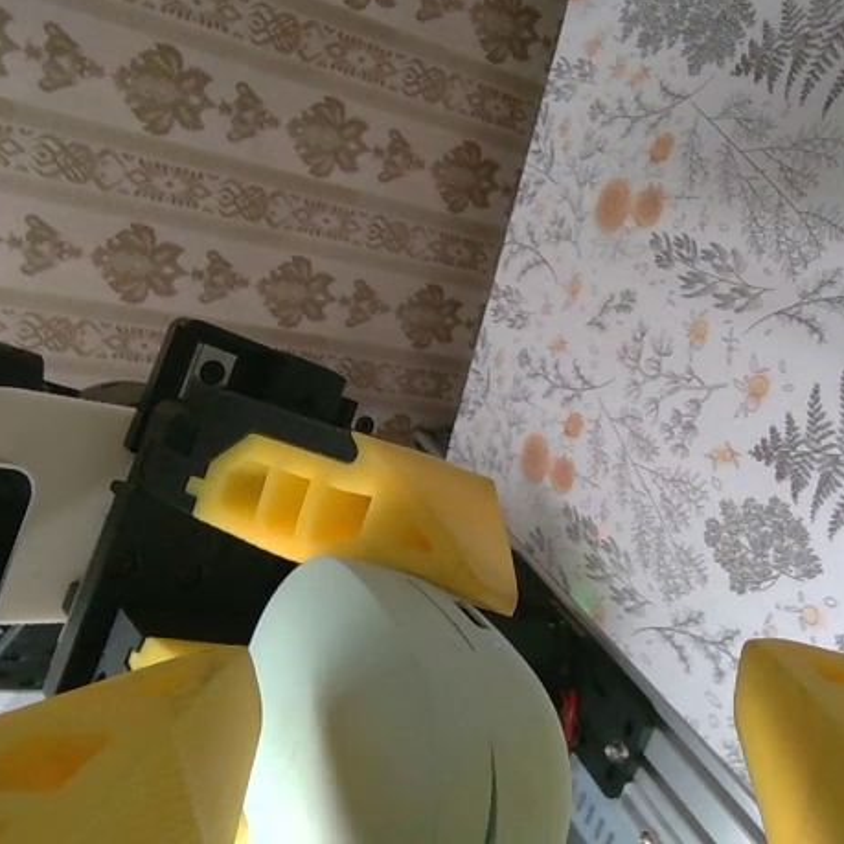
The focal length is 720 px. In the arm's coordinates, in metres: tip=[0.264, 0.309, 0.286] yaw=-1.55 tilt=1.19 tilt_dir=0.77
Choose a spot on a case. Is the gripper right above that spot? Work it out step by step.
Case: at (392, 716)
Going straight down, the gripper lands at: (498, 675)
Gap right in the picture ≈ -0.007 m
Gap up in the picture ≈ -0.004 m
Picture right, in the arm's axes = (cos(yaw), sin(yaw)) = (cos(-1.55), sin(-1.55)) = (0.021, -1.000)
Picture up, in the arm's axes = (-sin(yaw), cos(yaw)) = (1.000, 0.021)
Move = gap right × picture right + gap up × picture up = -0.007 × (0.021, -1.000) + (-0.004) × (1.000, 0.021) = (-0.004, 0.007) m
New position = tip + move = (0.264, 0.309) + (-0.004, 0.007) = (0.260, 0.316) m
Distance to move = √((-0.004)² + 0.007²) = 0.008 m
Lined up (within 0.02 m)? 0.008 < 0.02, so yes
